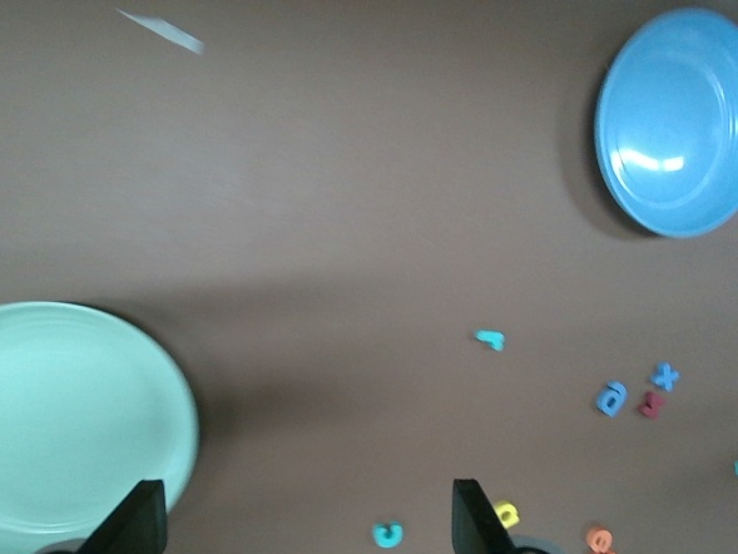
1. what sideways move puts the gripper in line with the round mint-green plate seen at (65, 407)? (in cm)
Roughly 19.7cm to the left for the round mint-green plate seen at (65, 407).
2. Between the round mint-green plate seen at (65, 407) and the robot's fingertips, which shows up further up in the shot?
In the shot, the round mint-green plate seen at (65, 407) appears further up.
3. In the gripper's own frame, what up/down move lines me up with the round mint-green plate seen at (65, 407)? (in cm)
For the arm to point straight at the round mint-green plate seen at (65, 407), its up/down shift in the gripper's frame is 3.1cm down.
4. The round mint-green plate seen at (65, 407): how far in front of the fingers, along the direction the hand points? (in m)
Estimated 0.195m.
